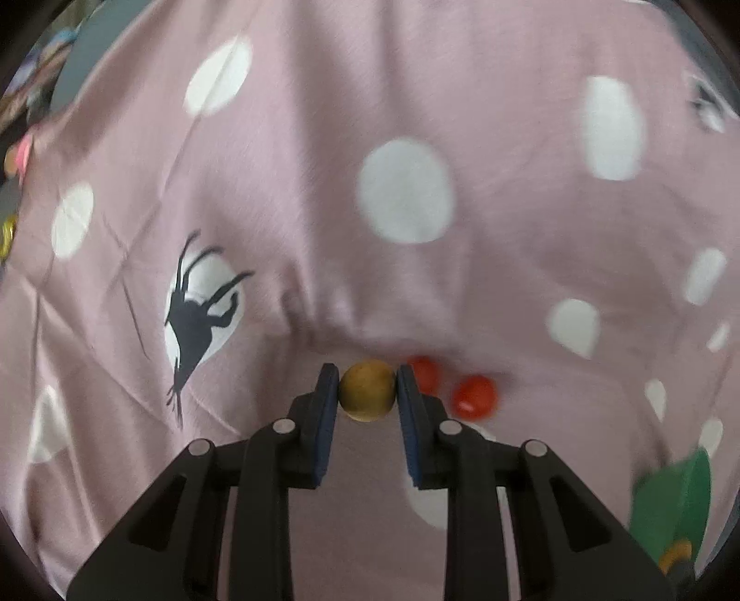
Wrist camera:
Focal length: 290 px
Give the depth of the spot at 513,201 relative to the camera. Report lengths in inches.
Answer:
6.8
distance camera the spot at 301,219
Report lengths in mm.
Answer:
132
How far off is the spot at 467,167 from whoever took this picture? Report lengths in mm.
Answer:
170
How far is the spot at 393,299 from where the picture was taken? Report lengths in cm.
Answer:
15.7
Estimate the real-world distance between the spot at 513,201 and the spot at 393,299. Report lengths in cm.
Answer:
11.3
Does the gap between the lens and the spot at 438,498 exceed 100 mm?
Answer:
Yes
